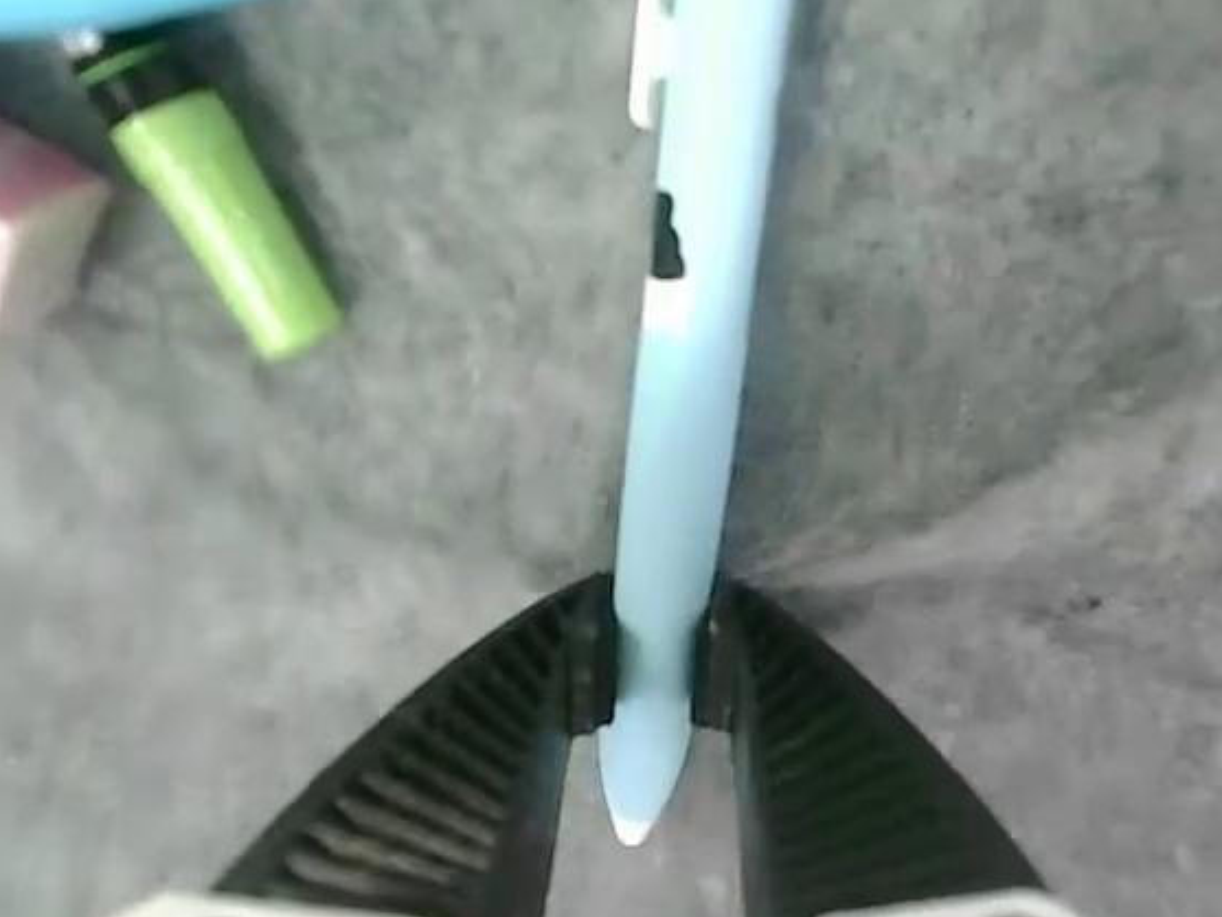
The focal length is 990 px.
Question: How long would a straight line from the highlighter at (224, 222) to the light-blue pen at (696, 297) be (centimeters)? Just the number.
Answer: 4.9

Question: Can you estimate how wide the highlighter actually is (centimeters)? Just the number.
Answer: 1.1

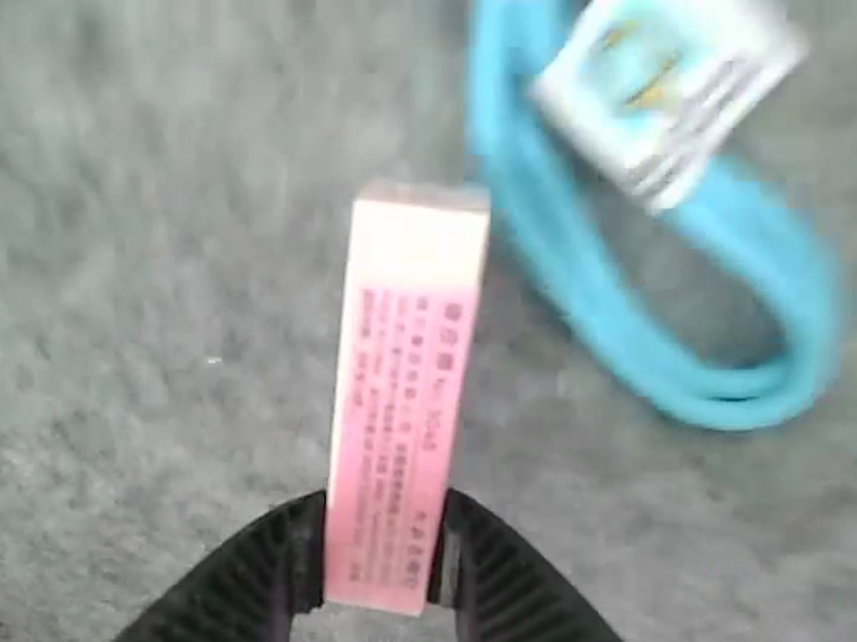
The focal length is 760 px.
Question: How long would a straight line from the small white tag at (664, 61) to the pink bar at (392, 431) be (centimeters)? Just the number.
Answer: 6.8

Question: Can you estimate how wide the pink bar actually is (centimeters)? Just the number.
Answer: 1.8

